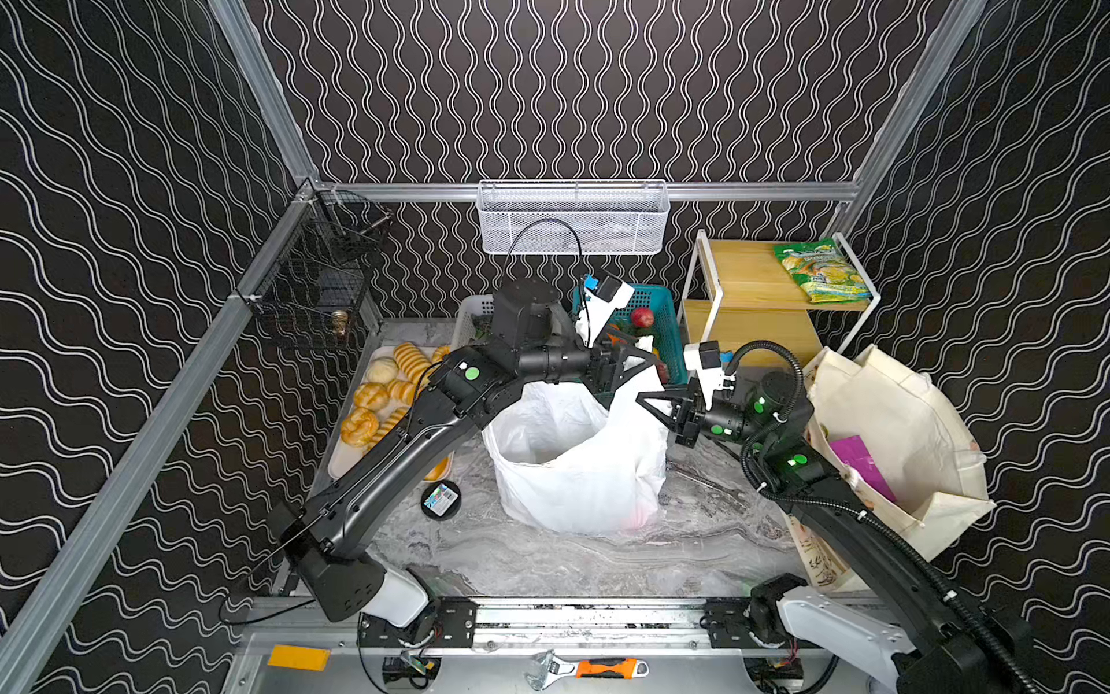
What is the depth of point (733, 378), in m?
0.601
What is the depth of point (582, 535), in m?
0.864
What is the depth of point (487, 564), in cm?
82.7
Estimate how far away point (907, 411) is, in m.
0.767
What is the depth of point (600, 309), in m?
0.524
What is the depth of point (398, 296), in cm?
121.3
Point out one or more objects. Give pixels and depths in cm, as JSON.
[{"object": "purple snack bag", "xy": [853, 450], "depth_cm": 81.1}, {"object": "green yellow snack bag", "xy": [825, 276], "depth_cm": 80.1}]
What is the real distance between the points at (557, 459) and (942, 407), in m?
0.666
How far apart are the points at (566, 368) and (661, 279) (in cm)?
73.2
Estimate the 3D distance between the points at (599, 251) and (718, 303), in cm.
28.3
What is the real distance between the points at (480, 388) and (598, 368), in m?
0.150
